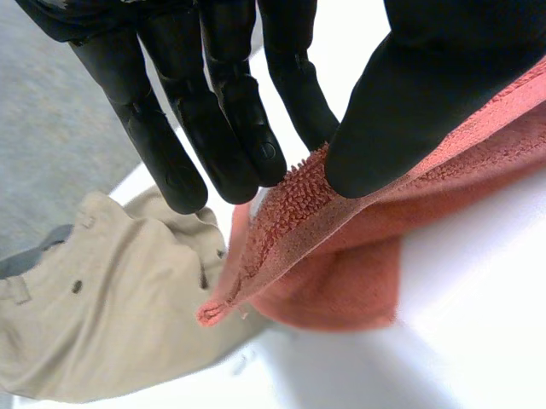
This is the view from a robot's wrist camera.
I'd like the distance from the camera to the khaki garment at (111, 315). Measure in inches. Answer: Looks like 13.6 inches.
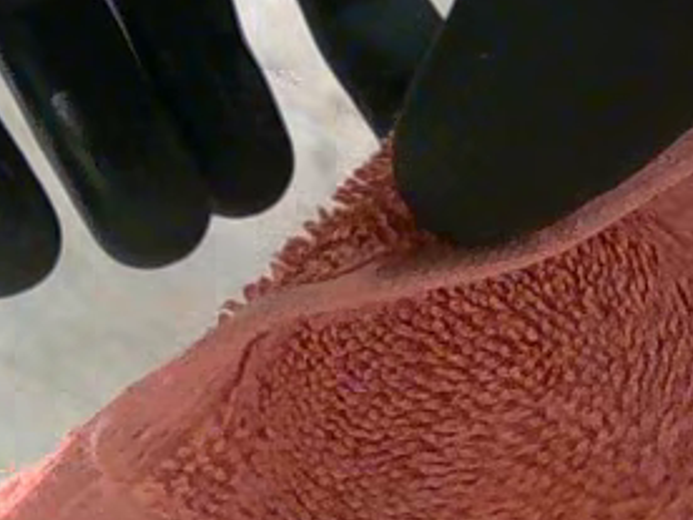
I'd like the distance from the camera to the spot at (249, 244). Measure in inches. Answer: Looks like 25.6 inches.
